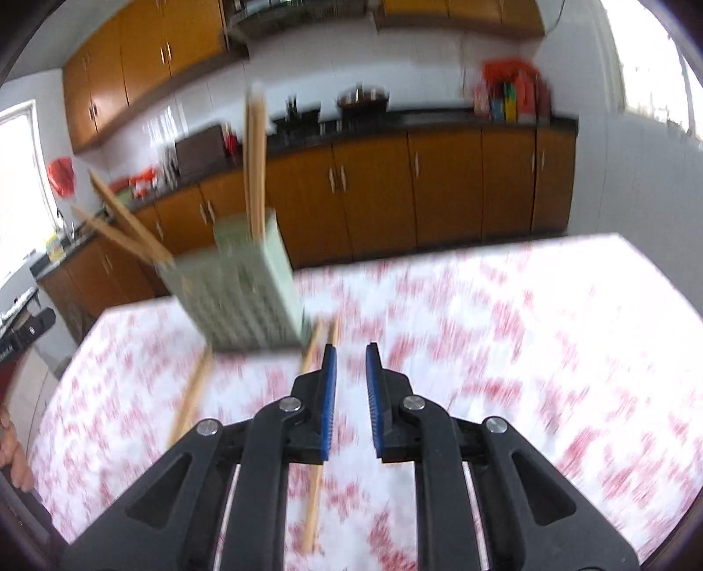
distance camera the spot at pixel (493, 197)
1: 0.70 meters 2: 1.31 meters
2
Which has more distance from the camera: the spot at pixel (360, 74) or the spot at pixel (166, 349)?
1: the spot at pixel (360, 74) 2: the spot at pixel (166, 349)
1
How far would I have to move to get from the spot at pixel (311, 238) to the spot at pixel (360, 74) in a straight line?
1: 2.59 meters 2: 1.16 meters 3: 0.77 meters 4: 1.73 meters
2
